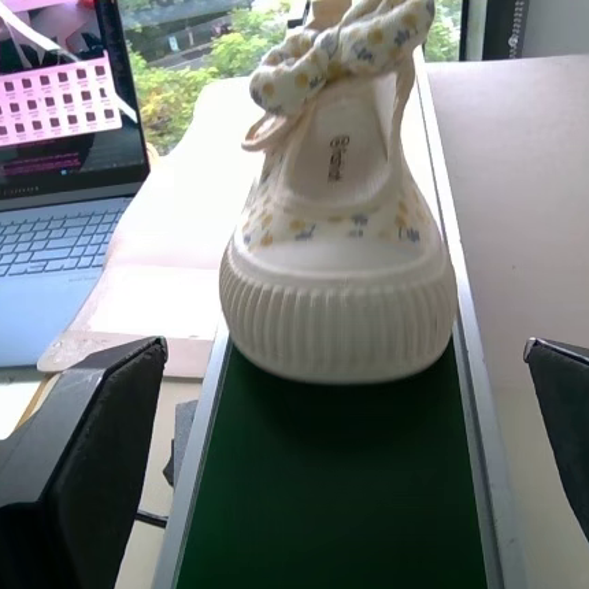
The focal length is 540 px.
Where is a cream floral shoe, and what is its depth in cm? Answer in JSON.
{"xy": [340, 295], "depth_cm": 13.6}
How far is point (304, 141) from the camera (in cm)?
13.8
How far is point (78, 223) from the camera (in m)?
0.510
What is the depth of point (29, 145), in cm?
54.2
